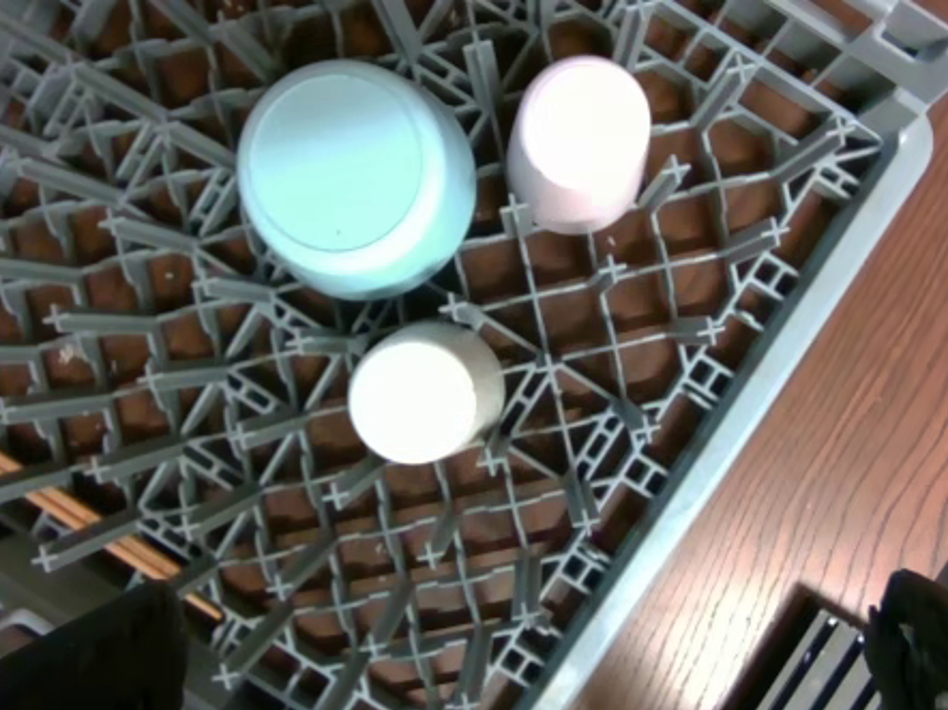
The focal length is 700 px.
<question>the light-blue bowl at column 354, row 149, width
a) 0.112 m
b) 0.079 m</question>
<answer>a</answer>
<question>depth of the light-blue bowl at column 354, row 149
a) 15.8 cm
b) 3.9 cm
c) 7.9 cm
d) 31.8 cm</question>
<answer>d</answer>
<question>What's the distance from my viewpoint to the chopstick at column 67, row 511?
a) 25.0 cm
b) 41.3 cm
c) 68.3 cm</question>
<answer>b</answer>
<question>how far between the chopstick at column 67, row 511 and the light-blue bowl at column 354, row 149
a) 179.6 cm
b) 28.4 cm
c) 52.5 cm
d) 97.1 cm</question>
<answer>b</answer>
